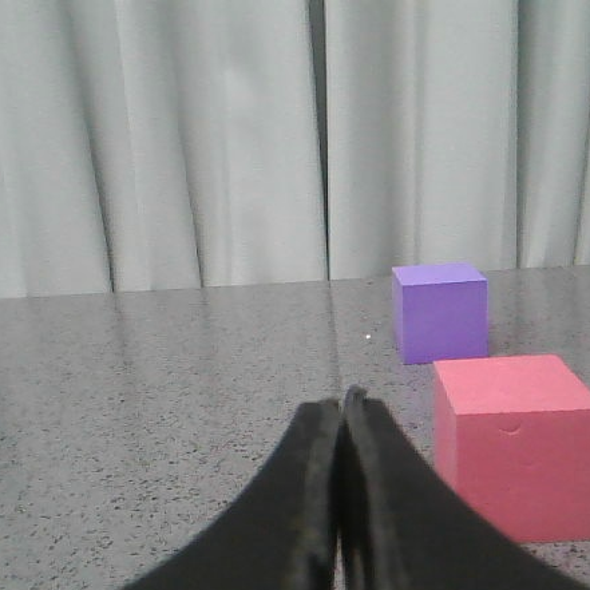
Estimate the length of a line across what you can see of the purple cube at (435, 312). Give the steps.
True size: about 6.5 cm
Edge pixels: (395, 315), (487, 310)
Size in pixels = sqrt((487 - 395)^2 + (315 - 310)^2) = 92 px
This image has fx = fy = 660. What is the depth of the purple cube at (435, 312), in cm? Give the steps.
Depth = focal length * true size / size in pixels = 660 * 6.5 / 92 = 46.6 cm
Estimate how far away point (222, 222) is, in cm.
72.4
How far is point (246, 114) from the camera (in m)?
0.691
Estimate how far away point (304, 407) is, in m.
0.110
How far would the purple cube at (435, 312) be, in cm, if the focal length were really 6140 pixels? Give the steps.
Depth = focal length * true size / size in pixels = 6140 * 6.5 / 92 = 433.8 cm
